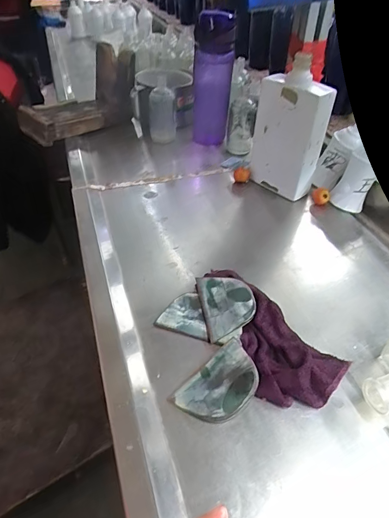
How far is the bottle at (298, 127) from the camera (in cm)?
58.5
